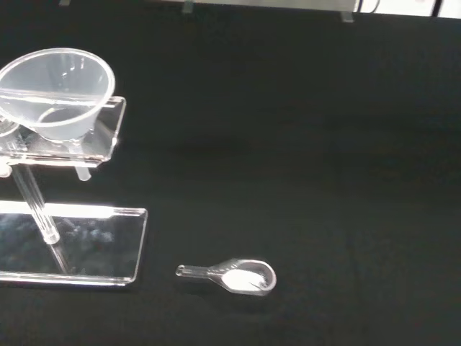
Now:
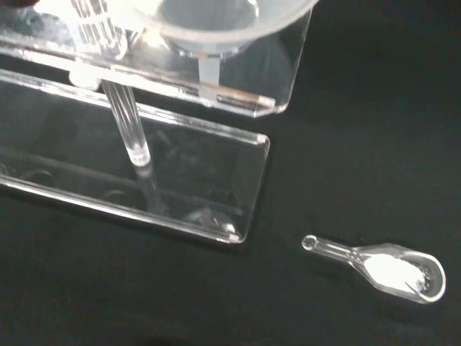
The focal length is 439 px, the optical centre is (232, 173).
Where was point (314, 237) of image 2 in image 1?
[183, 266]
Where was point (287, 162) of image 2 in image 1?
[162, 223]
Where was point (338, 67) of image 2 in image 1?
[191, 158]
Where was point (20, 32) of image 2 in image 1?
out of view
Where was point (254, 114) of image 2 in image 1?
[96, 165]
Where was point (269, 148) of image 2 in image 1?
[147, 216]
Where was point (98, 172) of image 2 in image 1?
[20, 255]
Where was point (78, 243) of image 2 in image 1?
[7, 306]
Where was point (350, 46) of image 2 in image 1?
[198, 145]
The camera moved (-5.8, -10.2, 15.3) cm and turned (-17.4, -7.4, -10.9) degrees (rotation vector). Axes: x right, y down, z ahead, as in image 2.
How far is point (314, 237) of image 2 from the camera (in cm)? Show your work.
In image 1: (183, 266)
Lens distortion: small
Corrected for the turn = (183, 266) rotated by (17.4, 7.4, 10.9) degrees = (237, 126)
Disparity in y = 126 - 237 = -111 px
Pixels from centre = 126 - 173 = -47 px
Depth = (focal length * move down - pixels from centre * move ahead) / disparity = (439 * (-10.2) - (-47) * 15.3) / (-111) = (-4477.8 - (-719.1)) / (-111) = -3758.7 / (-111) = 33.9 cm
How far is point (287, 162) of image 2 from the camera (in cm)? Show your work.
In image 1: (162, 223)
Lens distortion: small
Corrected for the turn = (162, 223) rotated by (17.4, 7.4, 10.9) degrees = (223, 80)
Disparity in y = 80 - 162 = -82 px
Pixels from centre = 80 - 173 = -93 px
Depth = (focal length * move down - pixels from centre * move ahead) / disparity = (439 * (-10.2) - (-93) * 15.3) / (-82) = (-4477.8 - (-1422.9)) / (-82) = -3054.9 / (-82) = 37.3 cm
